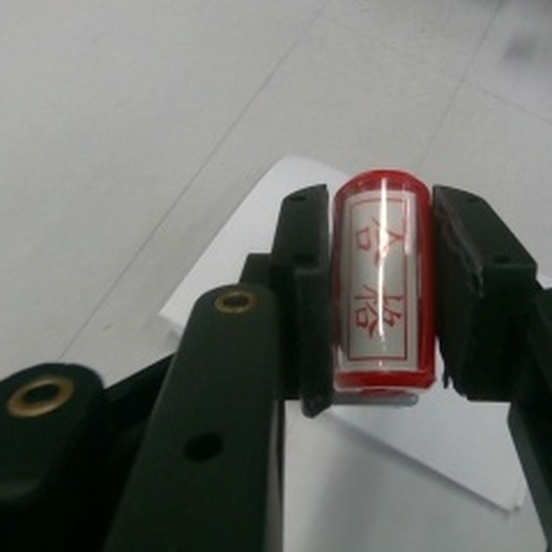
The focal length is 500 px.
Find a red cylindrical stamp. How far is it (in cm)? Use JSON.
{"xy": [382, 228], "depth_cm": 10.5}
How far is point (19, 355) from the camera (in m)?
0.19
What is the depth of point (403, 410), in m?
0.20
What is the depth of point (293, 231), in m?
0.10
